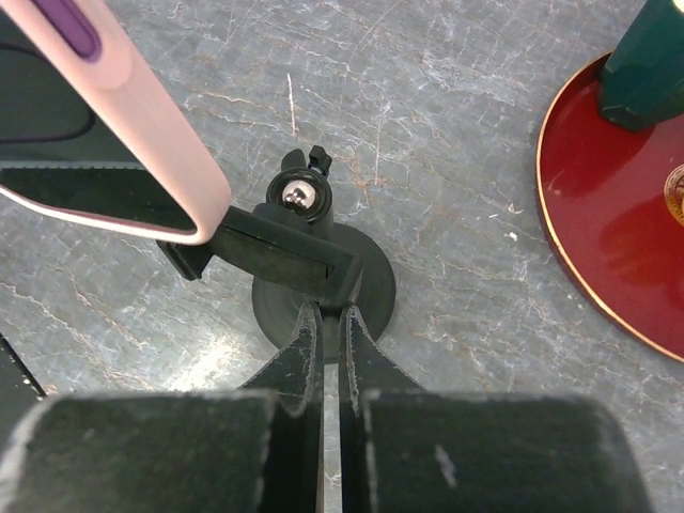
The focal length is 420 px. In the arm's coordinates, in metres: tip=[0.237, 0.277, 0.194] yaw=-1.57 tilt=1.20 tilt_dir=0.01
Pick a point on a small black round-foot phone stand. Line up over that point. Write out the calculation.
Small black round-foot phone stand: at (300, 189)
Where the gripper would land: (343, 362)
Error right in the image ≈ -0.015 m
Error up in the image ≈ 0.056 m
Image right, in the arm's axes = (cos(yaw), sin(yaw)) = (cos(-1.57), sin(-1.57)) = (0.001, -1.000)
Image up, in the arm's axes = (-sin(yaw), cos(yaw)) = (1.000, 0.001)
Move = error right · image right + error up · image up = -0.015 · (0.001, -1.000) + 0.056 · (1.000, 0.001) = (0.056, 0.015) m
Target = tip + move = (0.237, 0.277) + (0.056, 0.015) = (0.293, 0.292) m
Distance to move = √(0.056² + 0.015²) = 0.058 m
Lined up already (within 0.02 m)? 0.058 ≥ 0.02, so no
